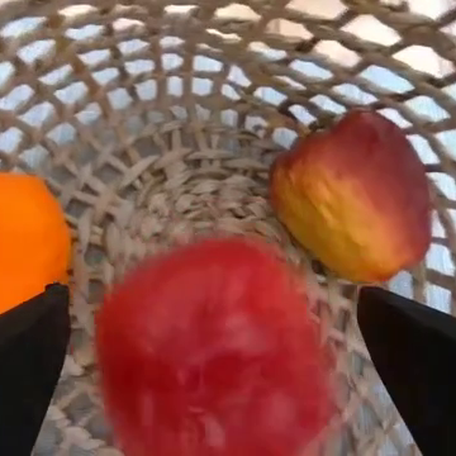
Width-wise, the red-yellow apple located at (x=356, y=190) comes in at 2.8 inches.
The camera's distance to the red-yellow apple located at (x=356, y=190) comes out to 7.5 inches.
